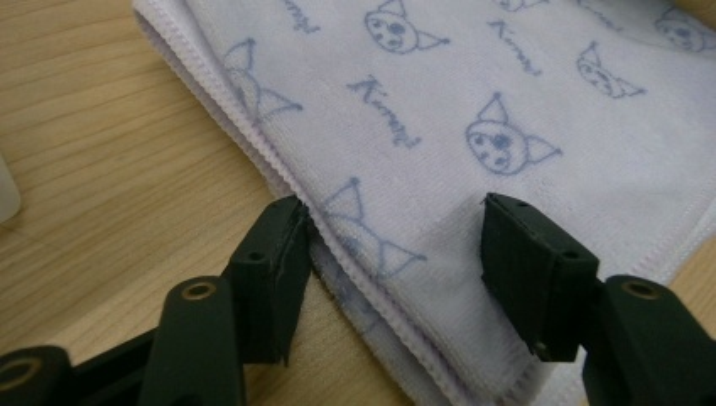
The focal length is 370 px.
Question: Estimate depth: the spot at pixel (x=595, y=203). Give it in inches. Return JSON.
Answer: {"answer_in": 3.9}

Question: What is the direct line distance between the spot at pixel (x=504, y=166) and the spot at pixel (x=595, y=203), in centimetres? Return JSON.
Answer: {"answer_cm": 2.7}

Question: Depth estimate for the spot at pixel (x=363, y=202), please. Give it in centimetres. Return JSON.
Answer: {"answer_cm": 8.6}

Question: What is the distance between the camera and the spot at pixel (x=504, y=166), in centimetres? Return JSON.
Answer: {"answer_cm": 9.9}

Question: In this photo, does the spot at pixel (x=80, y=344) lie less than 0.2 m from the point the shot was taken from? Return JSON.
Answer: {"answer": true}

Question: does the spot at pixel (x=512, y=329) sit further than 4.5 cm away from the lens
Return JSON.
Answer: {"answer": true}

